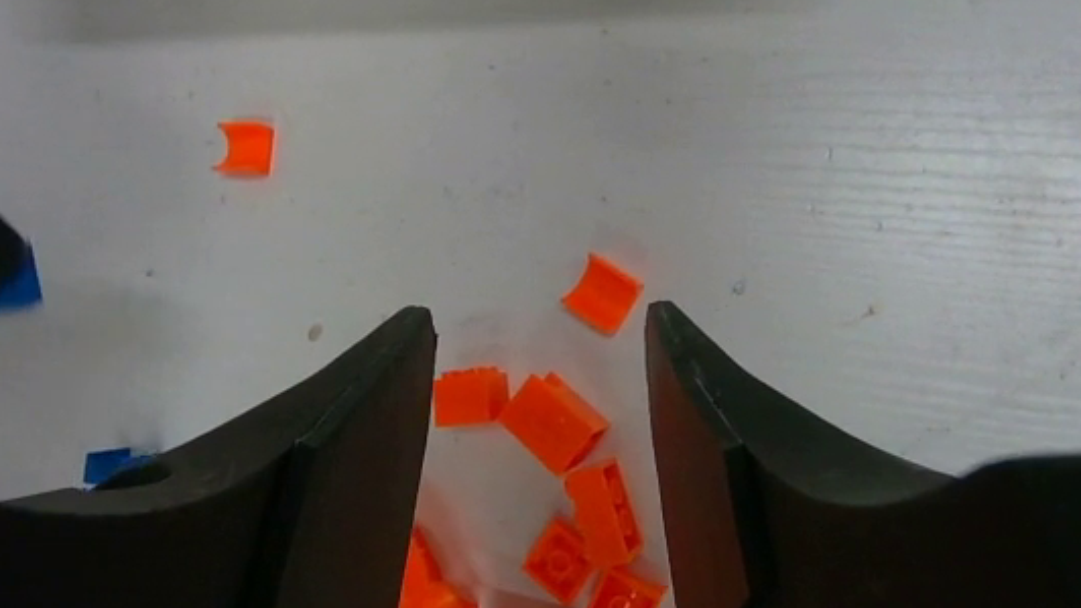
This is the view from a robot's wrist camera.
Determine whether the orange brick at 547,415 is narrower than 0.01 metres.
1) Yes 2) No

2) No

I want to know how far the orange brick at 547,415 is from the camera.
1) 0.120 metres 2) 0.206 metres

2) 0.206 metres

